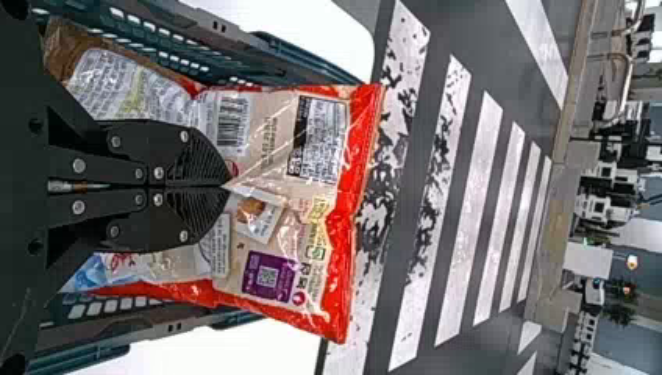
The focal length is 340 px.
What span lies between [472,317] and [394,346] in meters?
1.595

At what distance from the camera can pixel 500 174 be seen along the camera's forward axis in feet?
11.491

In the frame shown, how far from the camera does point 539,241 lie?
546.3 cm

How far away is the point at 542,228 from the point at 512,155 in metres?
2.492

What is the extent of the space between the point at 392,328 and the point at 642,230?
501.47 inches

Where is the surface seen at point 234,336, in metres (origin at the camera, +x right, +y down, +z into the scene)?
(-0.123, 0.193, 0.432)

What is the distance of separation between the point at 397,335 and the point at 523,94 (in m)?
2.975

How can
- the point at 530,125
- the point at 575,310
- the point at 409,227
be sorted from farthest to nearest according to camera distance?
the point at 575,310 → the point at 530,125 → the point at 409,227

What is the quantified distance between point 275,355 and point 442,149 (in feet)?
7.280

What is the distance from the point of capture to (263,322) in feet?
1.523

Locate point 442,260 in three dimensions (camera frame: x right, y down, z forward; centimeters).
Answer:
(90.4, 60.4, 274.5)

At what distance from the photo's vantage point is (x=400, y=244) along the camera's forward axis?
7.281ft

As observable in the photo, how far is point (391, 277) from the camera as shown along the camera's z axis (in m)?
2.193

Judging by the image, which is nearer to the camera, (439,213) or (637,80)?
(439,213)

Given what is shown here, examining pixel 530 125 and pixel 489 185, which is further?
pixel 530 125

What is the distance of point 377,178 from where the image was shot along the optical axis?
75.34 inches

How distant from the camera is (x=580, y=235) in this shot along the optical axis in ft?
25.178

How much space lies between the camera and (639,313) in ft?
34.655

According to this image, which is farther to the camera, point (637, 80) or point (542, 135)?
point (637, 80)

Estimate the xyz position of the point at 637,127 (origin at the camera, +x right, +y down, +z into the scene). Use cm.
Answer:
(633.2, -121.1, 693.2)

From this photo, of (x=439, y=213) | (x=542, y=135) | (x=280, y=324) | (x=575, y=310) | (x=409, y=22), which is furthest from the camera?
(x=575, y=310)

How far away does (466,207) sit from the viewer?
2.947m

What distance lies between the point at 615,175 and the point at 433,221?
7.383 metres
